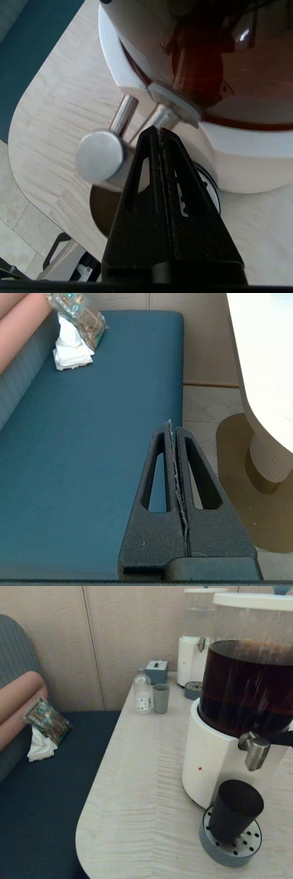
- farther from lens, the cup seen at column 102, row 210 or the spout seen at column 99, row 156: The cup
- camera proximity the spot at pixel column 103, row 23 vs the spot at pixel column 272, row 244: The spot at pixel column 103, row 23
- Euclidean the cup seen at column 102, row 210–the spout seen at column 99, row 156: 11.9 centimetres
